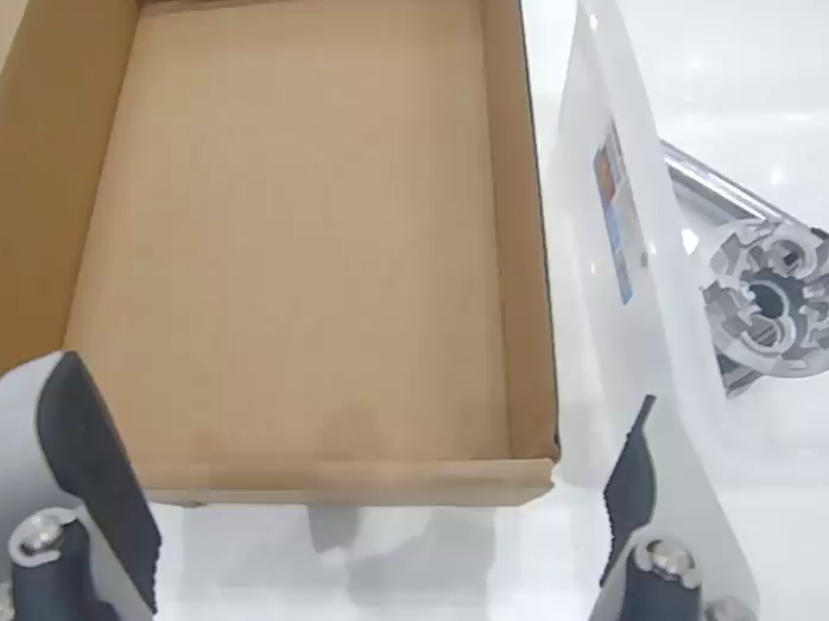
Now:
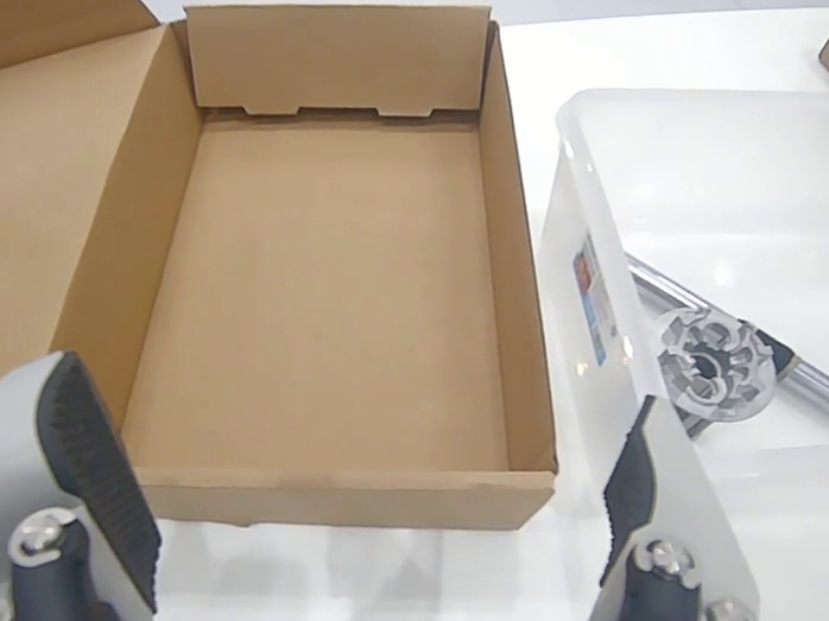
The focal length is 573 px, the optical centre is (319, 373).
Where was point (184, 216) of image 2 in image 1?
[122, 128]
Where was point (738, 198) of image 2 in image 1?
[819, 65]
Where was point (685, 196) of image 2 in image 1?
[750, 64]
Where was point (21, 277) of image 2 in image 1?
out of view
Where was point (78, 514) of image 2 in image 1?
on the gripper
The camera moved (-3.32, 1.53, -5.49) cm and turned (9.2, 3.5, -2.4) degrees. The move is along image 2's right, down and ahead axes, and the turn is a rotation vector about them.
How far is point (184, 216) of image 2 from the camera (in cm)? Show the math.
Match in image 1: (122, 128)
Lens distortion: small
Without the rotation = (122, 128) rotated by (-9.2, -3.5, 2.4) degrees = (102, 218)
Parallax in x = 102 - 184 = -82 px
Pixels from centre = 102 - 319 = -217 px
Depth = (focal length * move right - pixels from centre * move ahead) / parallax = (573 * (-3.32) - (-217) * (-5.49)) / (-82) = (-1902.36 - 1191.33) / (-82) = -3093.69 / (-82) = 37.7 cm
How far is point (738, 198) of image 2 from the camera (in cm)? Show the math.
Match in image 1: (819, 65)
Lens distortion: too large to triangulate
Estimated depth ≈ 32.5 cm
